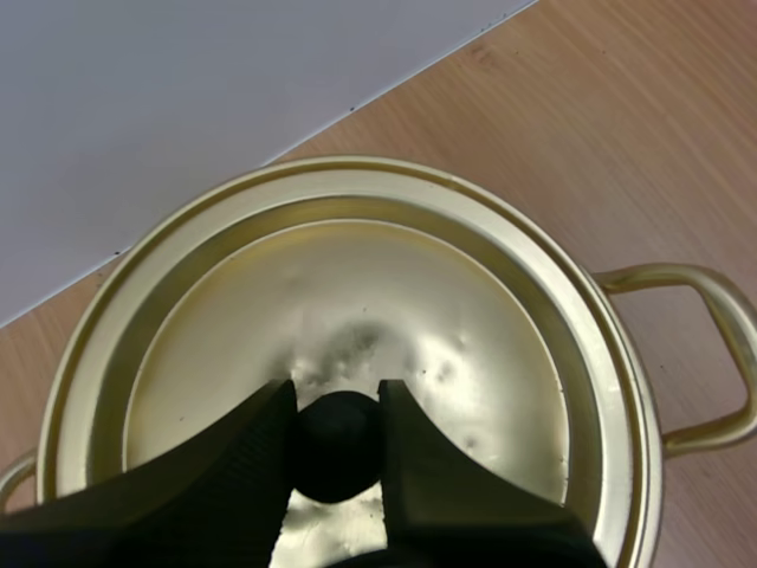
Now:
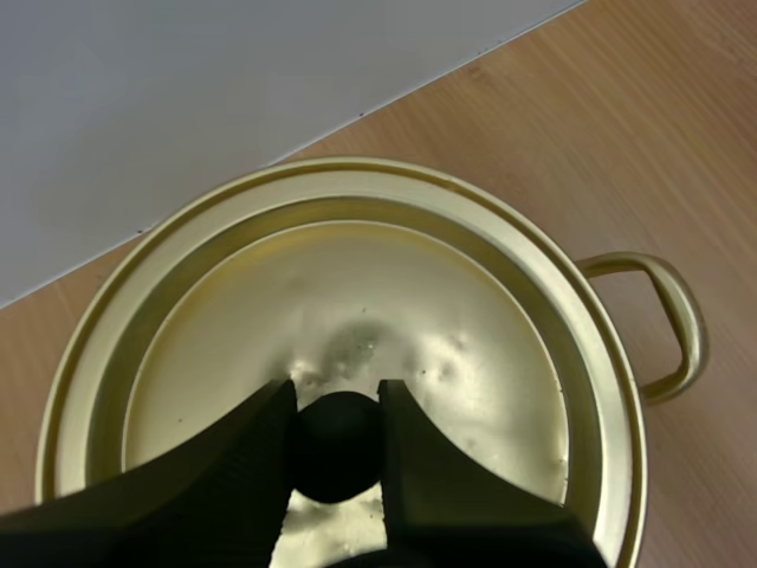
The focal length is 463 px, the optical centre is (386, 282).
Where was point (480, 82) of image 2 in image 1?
[485, 63]
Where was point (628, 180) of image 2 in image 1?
[660, 165]
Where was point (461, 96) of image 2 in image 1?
[464, 80]
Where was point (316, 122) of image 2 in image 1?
[301, 120]
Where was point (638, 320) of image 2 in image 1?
[678, 327]
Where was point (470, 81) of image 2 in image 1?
[473, 62]
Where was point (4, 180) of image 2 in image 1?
out of view
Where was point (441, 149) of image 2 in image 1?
[443, 142]
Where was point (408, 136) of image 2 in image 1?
[406, 129]
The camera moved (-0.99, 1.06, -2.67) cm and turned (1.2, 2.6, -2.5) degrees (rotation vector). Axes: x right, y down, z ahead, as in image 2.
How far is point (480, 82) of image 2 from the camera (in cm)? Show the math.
In image 1: (485, 63)
Lens distortion: small
Corrected for the turn = (485, 63) rotated by (-1.2, -2.6, 2.5) degrees = (471, 81)
Shift in x = 471 - 480 = -9 px, too small to triangulate
Depth ~ 26.7 cm
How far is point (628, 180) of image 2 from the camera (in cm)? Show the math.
In image 1: (660, 165)
Lens distortion: small
Corrected for the turn = (660, 165) rotated by (-1.2, -2.6, 2.5) degrees = (636, 189)
Shift in y = 189 - 180 = 9 px, too small to triangulate
Depth ~ 25.3 cm
